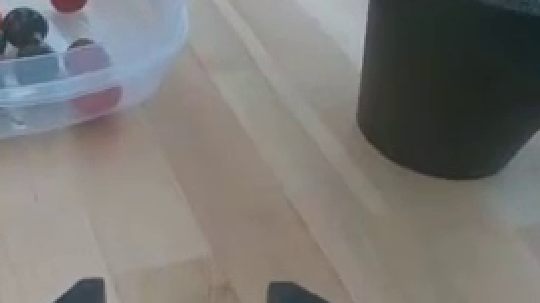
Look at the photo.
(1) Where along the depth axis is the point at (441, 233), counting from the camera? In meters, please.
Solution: 0.319
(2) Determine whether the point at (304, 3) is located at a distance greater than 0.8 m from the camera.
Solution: no
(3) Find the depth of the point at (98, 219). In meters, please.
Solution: 0.285
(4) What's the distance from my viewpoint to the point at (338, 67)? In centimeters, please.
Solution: 42.0
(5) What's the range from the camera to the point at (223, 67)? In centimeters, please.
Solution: 39.8
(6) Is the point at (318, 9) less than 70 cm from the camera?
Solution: yes
